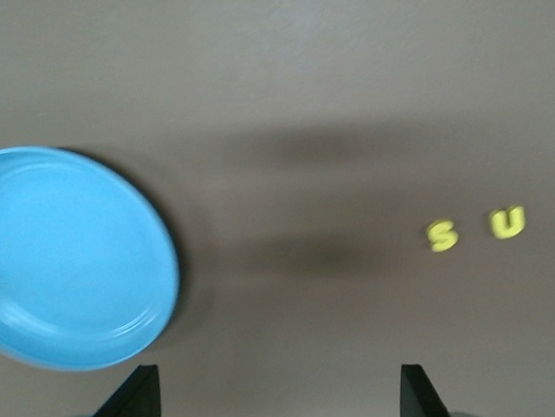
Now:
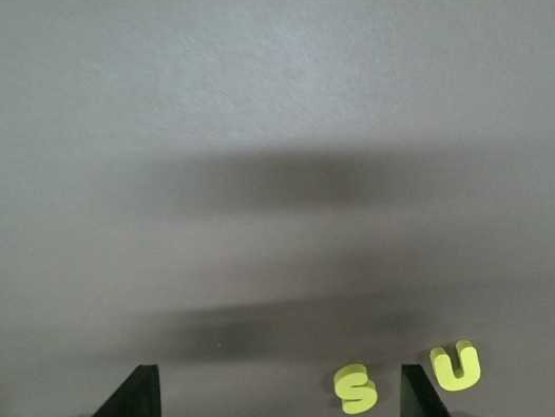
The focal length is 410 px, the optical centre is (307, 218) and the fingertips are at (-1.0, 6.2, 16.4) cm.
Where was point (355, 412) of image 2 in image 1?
[441, 250]
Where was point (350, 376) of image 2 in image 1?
[439, 225]
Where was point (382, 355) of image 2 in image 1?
[459, 214]
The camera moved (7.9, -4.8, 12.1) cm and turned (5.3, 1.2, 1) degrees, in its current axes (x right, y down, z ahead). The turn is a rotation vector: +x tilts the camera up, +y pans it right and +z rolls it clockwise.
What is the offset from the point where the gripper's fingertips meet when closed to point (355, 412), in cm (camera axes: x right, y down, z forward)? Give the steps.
Match in image 1: (441, 250)
Lens distortion: small
Corrected for the turn = (441, 250) rotated by (-5.3, -1.2, -1) degrees = (434, 286)
Disparity in y = 286 - 412 = -126 px
Pixels from centre = 286 - 218 = 68 px
Depth = (focal length * move down - pixels from centre * move ahead) / disparity = (410 * (-4.8) - 68 * 12.1) / (-126) = (-1968 - 822.8) / (-126) = -2790.8 / (-126) = 22.1 cm
Right of the camera = (x - centre x) * depth / focal length = (355 - 307) * 22.1 / 410 = 2.6 cm
Down from the camera = (y - centre y) * depth / focal length = (412 - 218) * 22.1 / 410 = 10.5 cm
Offset = (right, down, depth) - fingertips = (2.6, 10.5, 22.1) - (-1.0, 6.2, 16.4) = (3.6, 4.3, 5.7) cm
Between the fingers? no
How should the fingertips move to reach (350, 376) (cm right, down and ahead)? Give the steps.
Match in image 1: (439, 225)
Lens distortion: small
Corrected for the turn = (439, 225) rotated by (-5.3, -1.2, -1) degrees = (431, 261)
Disparity in y = 261 - 376 = -115 px
Pixels from centre = 261 - 218 = 43 px
Depth = (focal length * move down - pixels from centre * move ahead) / disparity = (410 * (-4.8) - 43 * 12.1) / (-115) = (-1968 - 520.3) / (-115) = -2488.3 / (-115) = 21.6 cm
Right of the camera = (x - centre x) * depth / focal length = (350 - 307) * 21.6 / 410 = 2.3 cm
Down from the camera = (y - centre y) * depth / focal length = (376 - 218) * 21.6 / 410 = 8.3 cm
Offset = (right, down, depth) - fingertips = (2.3, 8.3, 21.6) - (-1.0, 6.2, 16.4) = (3.3, 2.1, 5.2) cm
Between the fingers? no
